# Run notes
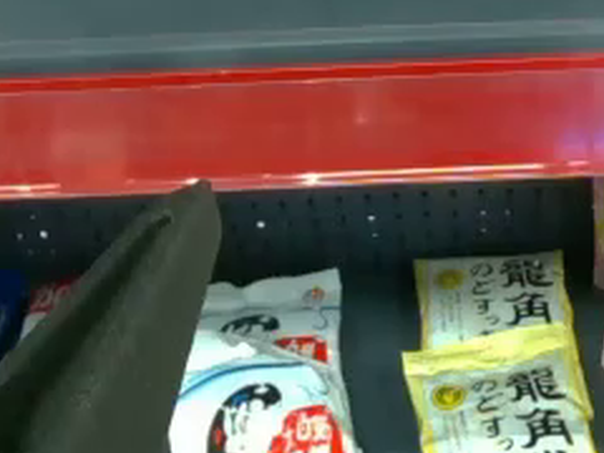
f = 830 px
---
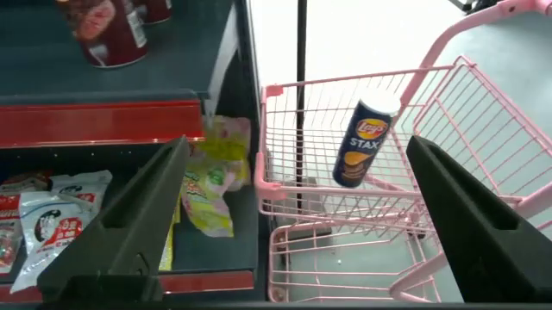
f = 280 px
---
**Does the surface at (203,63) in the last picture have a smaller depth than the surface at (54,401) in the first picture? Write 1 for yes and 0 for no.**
0

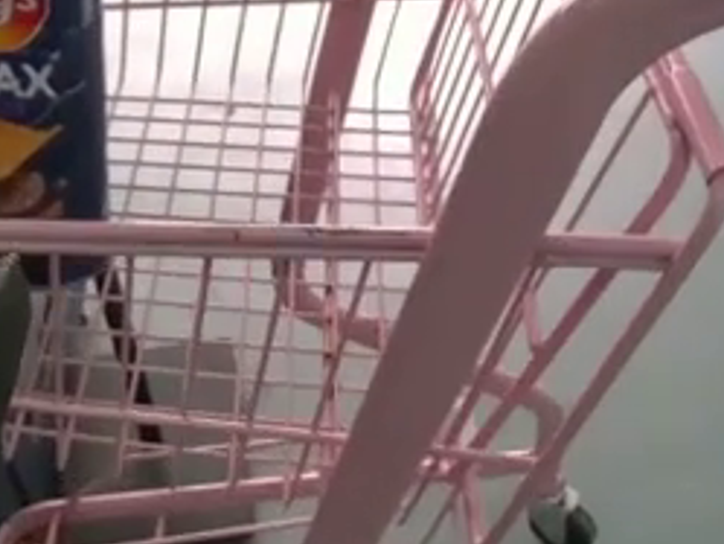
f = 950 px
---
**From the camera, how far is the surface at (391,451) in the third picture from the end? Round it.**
24 in

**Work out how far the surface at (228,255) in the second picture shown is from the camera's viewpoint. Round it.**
23 in

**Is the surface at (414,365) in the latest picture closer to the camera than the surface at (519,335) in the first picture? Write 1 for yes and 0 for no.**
1

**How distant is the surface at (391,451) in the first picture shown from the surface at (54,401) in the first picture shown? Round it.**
22 in

